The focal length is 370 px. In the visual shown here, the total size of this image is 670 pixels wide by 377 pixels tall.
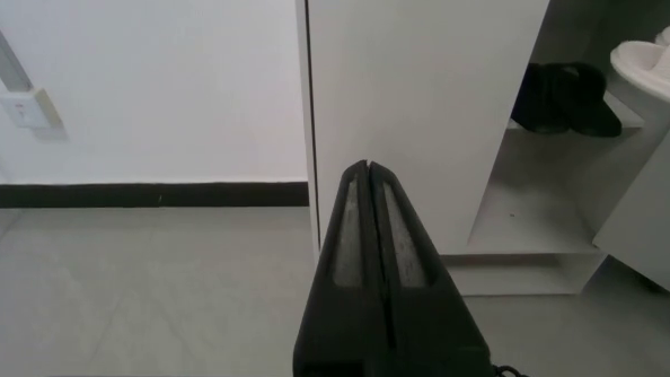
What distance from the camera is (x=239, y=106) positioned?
2.605 feet

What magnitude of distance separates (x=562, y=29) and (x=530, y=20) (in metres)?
0.381

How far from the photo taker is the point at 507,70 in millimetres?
445

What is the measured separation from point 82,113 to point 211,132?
273mm

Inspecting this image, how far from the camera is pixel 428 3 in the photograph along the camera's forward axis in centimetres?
39.0

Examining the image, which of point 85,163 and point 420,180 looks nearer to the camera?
point 420,180

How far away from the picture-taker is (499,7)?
0.397 meters

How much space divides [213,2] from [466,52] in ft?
1.543

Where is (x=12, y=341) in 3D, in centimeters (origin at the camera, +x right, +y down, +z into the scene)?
(-62.0, 29.5, 71.9)

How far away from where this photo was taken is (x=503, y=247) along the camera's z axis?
2.229ft

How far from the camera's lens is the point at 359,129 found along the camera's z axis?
48.7cm

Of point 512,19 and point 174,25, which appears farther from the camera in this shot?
point 174,25

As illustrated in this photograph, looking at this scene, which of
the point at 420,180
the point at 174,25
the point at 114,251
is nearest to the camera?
the point at 420,180

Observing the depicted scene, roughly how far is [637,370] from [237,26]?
96.9 cm

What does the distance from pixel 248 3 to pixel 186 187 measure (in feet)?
1.536

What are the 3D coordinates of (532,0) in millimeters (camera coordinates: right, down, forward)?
(212, -201, 394)

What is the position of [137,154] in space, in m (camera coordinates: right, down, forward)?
(-0.463, -0.081, 0.871)

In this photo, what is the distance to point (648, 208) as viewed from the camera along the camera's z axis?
576 mm

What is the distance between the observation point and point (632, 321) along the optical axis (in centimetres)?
73.8

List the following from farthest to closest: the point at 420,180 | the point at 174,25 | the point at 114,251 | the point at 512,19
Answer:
the point at 114,251 > the point at 174,25 > the point at 420,180 > the point at 512,19

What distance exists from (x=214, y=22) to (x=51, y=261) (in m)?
0.664

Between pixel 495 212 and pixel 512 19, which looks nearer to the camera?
pixel 512 19

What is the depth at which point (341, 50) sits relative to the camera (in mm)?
417
